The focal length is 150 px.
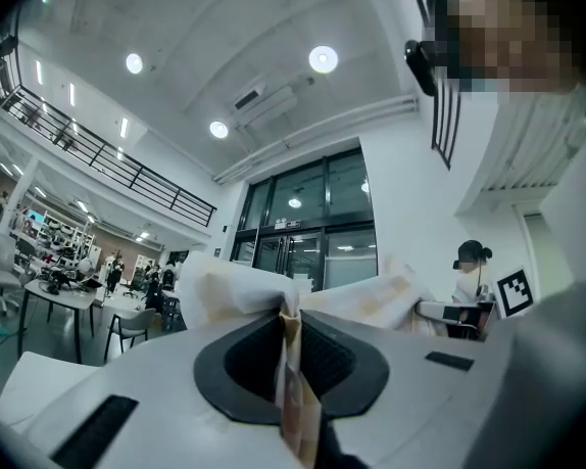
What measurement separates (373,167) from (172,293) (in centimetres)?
473.8

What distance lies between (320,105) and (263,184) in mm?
2715

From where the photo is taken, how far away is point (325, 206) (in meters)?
3.007

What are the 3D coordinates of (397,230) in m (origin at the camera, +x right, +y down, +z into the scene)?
(1.508, -0.061, 2.001)

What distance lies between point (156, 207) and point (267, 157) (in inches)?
128.85

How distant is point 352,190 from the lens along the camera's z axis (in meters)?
2.948

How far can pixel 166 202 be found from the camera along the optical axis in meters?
3.505

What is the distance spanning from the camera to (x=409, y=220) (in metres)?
1.945

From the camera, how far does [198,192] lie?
428.5 cm

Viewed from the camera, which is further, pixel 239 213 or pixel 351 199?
pixel 239 213

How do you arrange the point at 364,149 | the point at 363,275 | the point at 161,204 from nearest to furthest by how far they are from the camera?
the point at 363,275, the point at 364,149, the point at 161,204

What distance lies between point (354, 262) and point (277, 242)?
1642 millimetres

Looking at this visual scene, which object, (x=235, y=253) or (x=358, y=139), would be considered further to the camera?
(x=235, y=253)

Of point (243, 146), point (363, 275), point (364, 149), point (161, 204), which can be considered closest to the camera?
point (363, 275)

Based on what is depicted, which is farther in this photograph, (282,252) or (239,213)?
(239,213)

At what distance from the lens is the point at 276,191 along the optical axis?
13.570 feet

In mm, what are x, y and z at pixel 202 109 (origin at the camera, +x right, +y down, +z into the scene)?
(-2628, -3752, 3391)

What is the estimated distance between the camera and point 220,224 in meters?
4.300

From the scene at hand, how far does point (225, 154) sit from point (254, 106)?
6.949 feet

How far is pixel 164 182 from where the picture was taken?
11.048ft

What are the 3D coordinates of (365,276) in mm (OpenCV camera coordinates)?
(1139, 647, 2242)

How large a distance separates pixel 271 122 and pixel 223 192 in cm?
277.4

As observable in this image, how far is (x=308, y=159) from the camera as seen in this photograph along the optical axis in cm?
371.4
